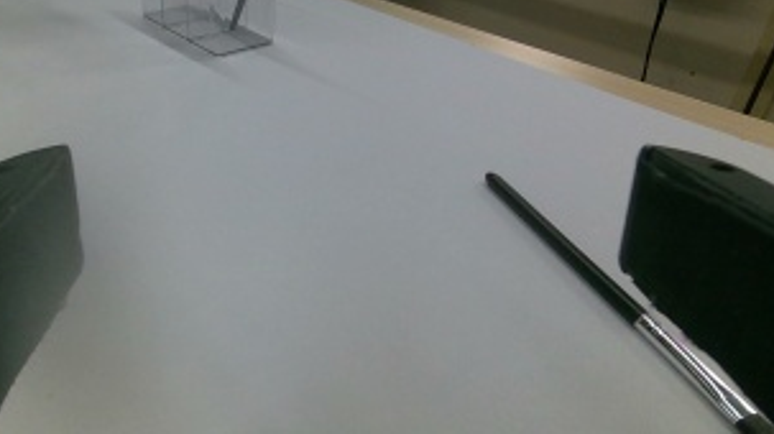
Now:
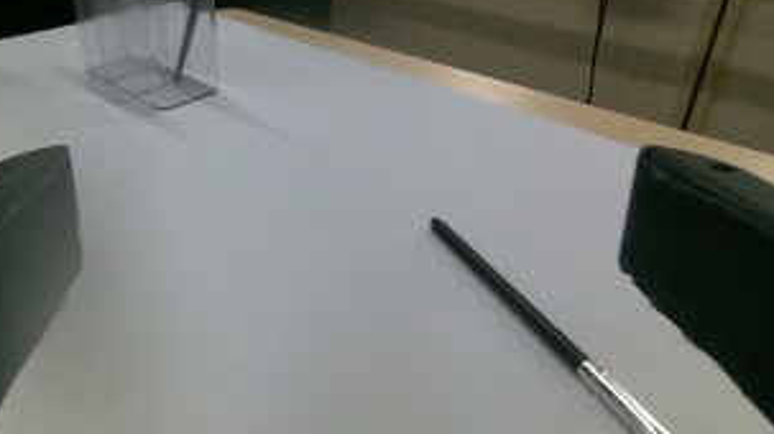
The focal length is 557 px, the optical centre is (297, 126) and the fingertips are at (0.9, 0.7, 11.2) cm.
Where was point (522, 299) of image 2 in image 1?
[578, 253]
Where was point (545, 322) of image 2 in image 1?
[602, 276]
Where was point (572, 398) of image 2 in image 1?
[629, 350]
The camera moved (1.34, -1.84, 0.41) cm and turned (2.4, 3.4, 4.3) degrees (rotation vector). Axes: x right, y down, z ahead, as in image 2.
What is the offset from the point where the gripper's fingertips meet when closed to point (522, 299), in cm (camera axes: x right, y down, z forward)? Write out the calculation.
Same point in image 1: (578, 253)
Lens distortion: small
Without the rotation = (578, 253) rotated by (-2.4, -3.4, -4.3) degrees = (549, 254)
Parallax in y = 254 - 299 = -45 px
Pixels from centre = 254 - 126 = 128 px
Depth = (focal length × move down - pixels from centre × move ahead) / parallax = (557 × (-1.84) - 128 × 0.41) / (-45) = (-1024.88 - 52.48) / (-45) = -1077.36 / (-45) = 23.9 cm
Right of the camera = (x - centre x) × depth / focal length = (522 - 297) × 23.9 / 557 = 9.7 cm
Down from the camera = (y - centre y) × depth / focal length = (299 - 126) × 23.9 / 557 = 7.4 cm
From the fingertips = (right, down, depth) - fingertips = (9.7, 7.4, 23.9) - (0.9, 0.7, 11.2) = (8.8, 6.7, 12.7) cm
Between the fingers? no
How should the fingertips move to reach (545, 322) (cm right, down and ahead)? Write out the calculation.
Same point in image 1: (602, 276)
Lens distortion: small
Without the rotation = (602, 276) rotated by (-2.4, -3.4, -4.3) degrees = (574, 275)
Parallax in y = 275 - 322 = -47 px
Pixels from centre = 275 - 126 = 149 px
Depth = (focal length × move down - pixels from centre × move ahead) / parallax = (557 × (-1.84) - 149 × 0.41) / (-47) = (-1024.88 - 61.09) / (-47) = -1085.97 / (-47) = 23.1 cm
Right of the camera = (x - centre x) × depth / focal length = (545 - 297) × 23.1 / 557 = 10.3 cm
Down from the camera = (y - centre y) × depth / focal length = (322 - 126) × 23.1 / 557 = 8.1 cm
From the fingertips = (right, down, depth) - fingertips = (10.3, 8.1, 23.1) - (0.9, 0.7, 11.2) = (9.4, 7.4, 11.9) cm
Between the fingers? no
